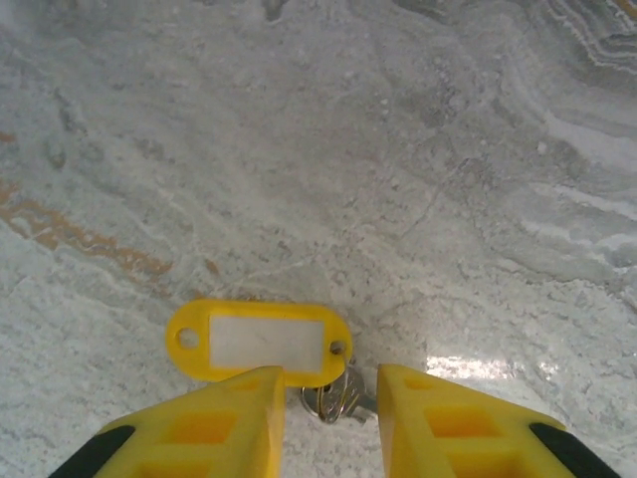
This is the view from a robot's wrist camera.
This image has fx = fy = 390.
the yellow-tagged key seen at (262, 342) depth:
10 cm.
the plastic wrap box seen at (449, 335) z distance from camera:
Not in this picture.
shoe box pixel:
Not visible.
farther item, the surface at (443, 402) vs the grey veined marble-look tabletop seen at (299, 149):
The grey veined marble-look tabletop seen at (299, 149).
